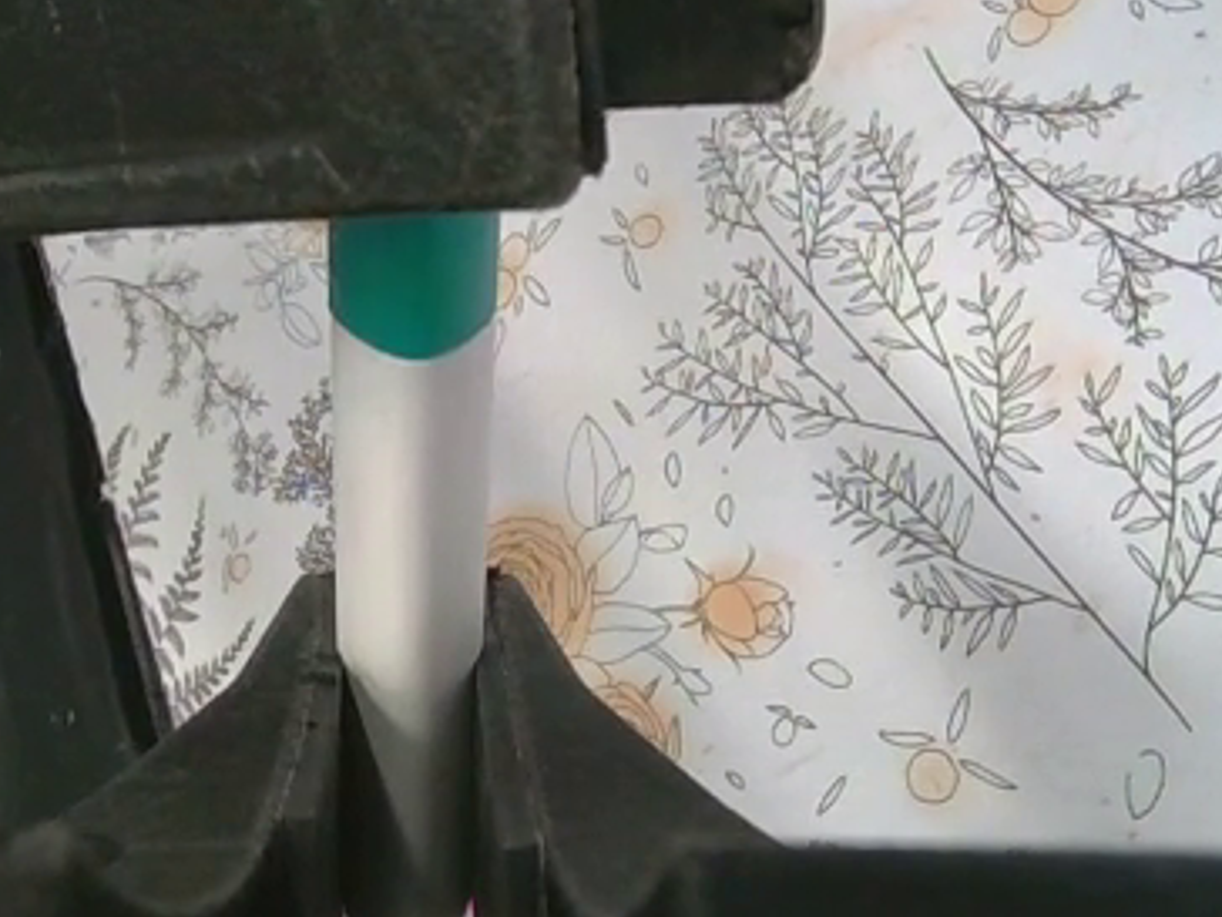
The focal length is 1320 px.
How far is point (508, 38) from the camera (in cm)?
6.2
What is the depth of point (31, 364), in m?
0.444
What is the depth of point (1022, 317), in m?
0.239
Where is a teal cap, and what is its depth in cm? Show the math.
Position in the image: (417, 280)
Endpoints: (330, 287), (495, 287)
Apparent span = 495 - 330 = 165 px
Physical span ≈ 1.2 cm
Distance = focal length * physical span / apparent span = 1320 * 1.2 / 165 = 9.6 cm
